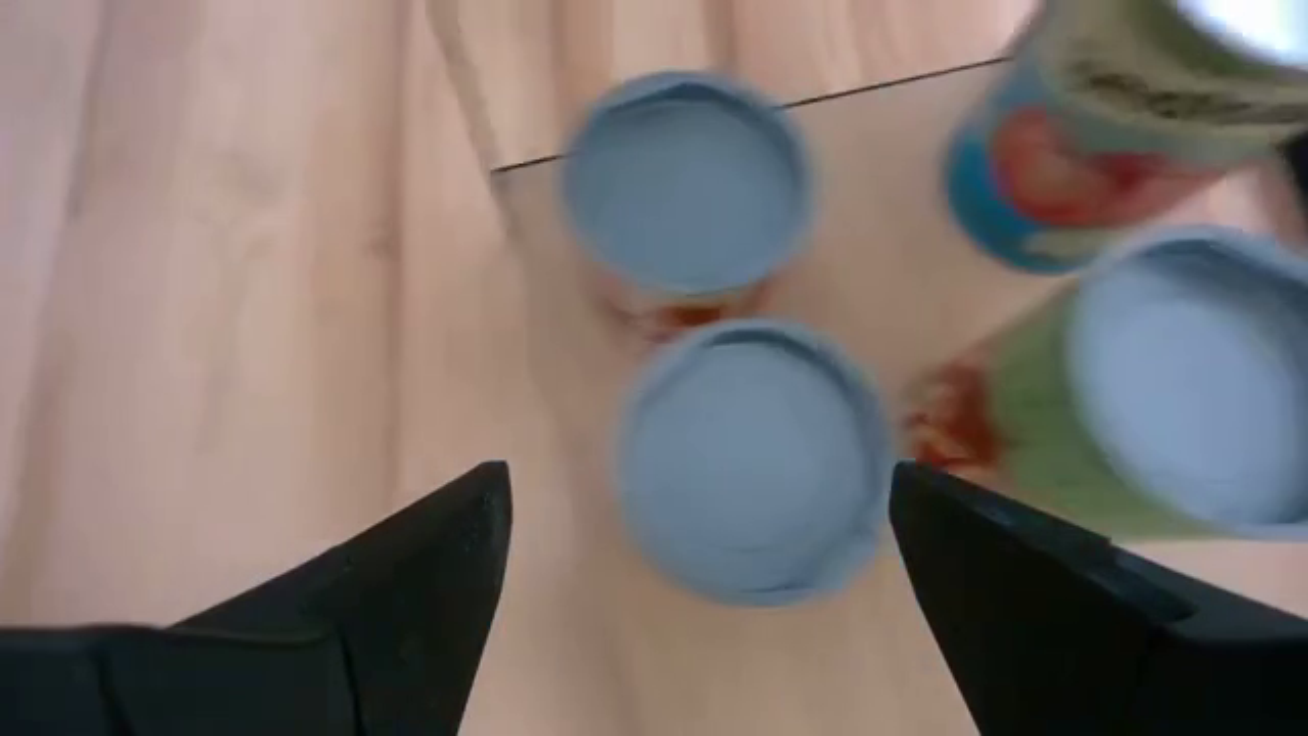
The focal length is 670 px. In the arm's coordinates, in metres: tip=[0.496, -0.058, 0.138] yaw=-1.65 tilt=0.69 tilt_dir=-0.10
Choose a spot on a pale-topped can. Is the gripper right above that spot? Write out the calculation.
Pale-topped can: at (757, 461)
Where the gripper would land: (693, 515)
Error right in the image ~ 0.015 m
Error up in the image ~ 0.012 m
Image right, in the arm's axes = (cos(yaw), sin(yaw)) = (cos(-1.65), sin(-1.65)) = (-0.079, -0.997)
Image up, in the arm's axes = (-sin(yaw), cos(yaw)) = (0.997, -0.079)
Move = error right * image right + error up * image up = 0.015 * (-0.079, -0.997) + 0.012 * (0.997, -0.079) = (0.011, -0.016) m
Target = tip + move = (0.496, -0.058) + (0.011, -0.016) = (0.507, -0.074) m
Length of the move = sqrt(0.011**2 + (-0.016)**2) = 0.019 m
Lined up (within 0.02 m)? 0.019 < 0.02, so yes
